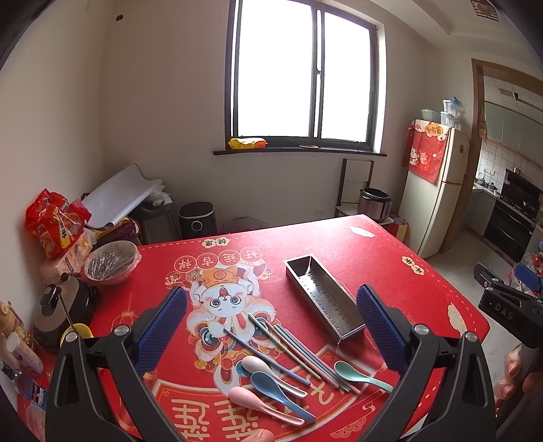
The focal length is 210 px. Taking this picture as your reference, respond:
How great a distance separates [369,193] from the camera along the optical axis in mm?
1480

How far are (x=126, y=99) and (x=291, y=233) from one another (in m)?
1.295

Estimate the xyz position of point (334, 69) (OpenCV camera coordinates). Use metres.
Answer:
(0.540, -1.319, 1.332)

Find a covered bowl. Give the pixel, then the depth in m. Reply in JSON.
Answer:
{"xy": [112, 262], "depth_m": 0.489}

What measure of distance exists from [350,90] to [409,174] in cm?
100.4

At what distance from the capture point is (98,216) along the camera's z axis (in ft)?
2.378

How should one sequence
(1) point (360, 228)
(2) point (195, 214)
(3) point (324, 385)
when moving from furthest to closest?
1. (2) point (195, 214)
2. (1) point (360, 228)
3. (3) point (324, 385)

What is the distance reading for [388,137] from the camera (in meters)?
1.664

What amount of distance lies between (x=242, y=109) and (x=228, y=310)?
4.385 ft

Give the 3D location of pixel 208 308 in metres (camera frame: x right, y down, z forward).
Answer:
(-0.151, 0.203, 0.474)

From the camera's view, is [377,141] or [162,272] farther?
[377,141]

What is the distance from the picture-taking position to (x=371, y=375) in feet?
1.018

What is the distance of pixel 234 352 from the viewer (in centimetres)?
37.5

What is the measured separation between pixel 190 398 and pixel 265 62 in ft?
5.761

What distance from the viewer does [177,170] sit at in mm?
1250

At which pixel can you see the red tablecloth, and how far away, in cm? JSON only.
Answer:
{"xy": [356, 248], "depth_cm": 71.3}

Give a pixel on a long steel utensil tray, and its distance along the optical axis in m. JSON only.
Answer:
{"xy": [322, 298], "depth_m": 0.515}

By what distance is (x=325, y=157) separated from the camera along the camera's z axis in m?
1.553

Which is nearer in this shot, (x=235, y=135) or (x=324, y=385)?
(x=324, y=385)

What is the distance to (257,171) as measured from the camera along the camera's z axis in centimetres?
142.9

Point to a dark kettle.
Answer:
(58,309)
